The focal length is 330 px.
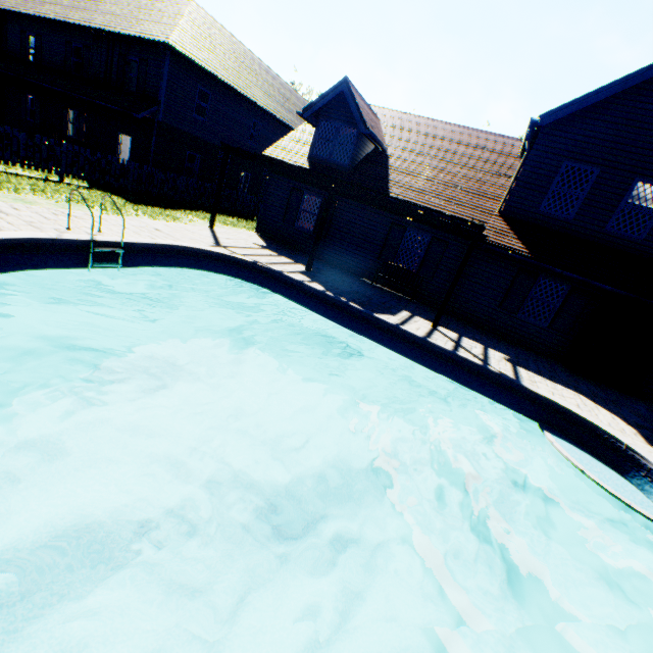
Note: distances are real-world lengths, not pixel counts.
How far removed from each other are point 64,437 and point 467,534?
7.11 metres

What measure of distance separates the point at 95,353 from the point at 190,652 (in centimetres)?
646

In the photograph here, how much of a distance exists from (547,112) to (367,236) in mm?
6916

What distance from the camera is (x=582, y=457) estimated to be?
6.75 meters

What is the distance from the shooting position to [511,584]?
4934 mm

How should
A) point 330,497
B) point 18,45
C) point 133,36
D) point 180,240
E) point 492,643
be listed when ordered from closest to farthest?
point 492,643 → point 330,497 → point 180,240 → point 133,36 → point 18,45

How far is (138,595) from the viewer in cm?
393

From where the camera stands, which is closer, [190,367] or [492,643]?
[492,643]

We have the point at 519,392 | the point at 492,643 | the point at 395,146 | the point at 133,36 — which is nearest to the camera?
the point at 492,643

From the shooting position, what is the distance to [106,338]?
846 centimetres

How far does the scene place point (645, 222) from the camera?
47.4 feet

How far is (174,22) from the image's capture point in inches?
716

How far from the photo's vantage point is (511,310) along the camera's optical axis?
1199 cm

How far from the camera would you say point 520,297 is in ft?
38.7

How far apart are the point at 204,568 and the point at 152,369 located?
4.86 meters

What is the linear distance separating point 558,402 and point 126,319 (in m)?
11.0

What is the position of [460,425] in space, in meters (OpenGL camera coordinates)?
(3.54, -2.62, -8.61)

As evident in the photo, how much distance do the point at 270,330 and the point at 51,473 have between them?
6608 mm

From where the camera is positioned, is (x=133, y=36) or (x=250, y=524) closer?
(x=250, y=524)

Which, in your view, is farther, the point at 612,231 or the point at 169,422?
the point at 612,231

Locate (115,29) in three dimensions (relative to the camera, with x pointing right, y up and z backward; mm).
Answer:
(-11495, 16226, -17812)

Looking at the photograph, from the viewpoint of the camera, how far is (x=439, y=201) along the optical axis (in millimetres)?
12586

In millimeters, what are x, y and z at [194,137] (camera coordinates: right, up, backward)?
(-8018, 11485, -19812)
